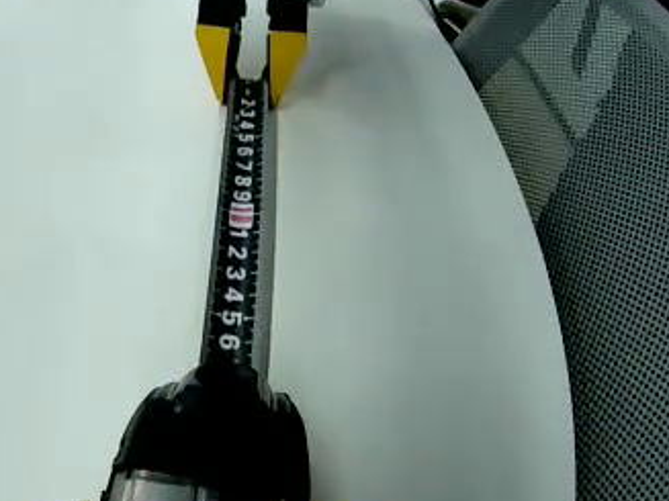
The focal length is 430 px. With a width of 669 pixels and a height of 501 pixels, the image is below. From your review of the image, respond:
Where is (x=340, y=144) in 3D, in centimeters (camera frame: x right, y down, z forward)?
(0.6, -6.2, 25.0)

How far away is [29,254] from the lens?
17.6cm

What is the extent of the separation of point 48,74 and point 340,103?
0.218 m

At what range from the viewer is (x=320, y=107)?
26.6 cm

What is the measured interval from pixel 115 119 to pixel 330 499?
0.241 meters

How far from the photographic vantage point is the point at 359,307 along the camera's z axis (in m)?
0.195

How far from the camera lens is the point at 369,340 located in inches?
7.37

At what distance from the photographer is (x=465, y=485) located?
0.530ft

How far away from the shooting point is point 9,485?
11.8 centimetres

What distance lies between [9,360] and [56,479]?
0.060m

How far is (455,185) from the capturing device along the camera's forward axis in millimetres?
251

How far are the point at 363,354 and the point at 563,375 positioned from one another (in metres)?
0.114

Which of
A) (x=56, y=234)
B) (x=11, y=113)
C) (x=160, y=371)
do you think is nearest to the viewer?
(x=160, y=371)

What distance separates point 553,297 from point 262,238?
181 mm

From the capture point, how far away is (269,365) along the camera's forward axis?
0.171m

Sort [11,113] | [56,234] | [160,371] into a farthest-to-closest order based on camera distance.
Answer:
[11,113] > [56,234] > [160,371]

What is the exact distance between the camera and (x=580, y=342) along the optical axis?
0.221 m

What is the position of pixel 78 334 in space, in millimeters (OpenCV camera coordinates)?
(-109, 35, 161)

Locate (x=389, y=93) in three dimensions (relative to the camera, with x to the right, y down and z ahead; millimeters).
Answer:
(43, -109, 289)

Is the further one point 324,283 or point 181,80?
point 181,80

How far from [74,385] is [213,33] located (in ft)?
0.668

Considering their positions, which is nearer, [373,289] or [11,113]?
[373,289]

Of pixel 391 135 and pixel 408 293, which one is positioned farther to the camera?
pixel 391 135
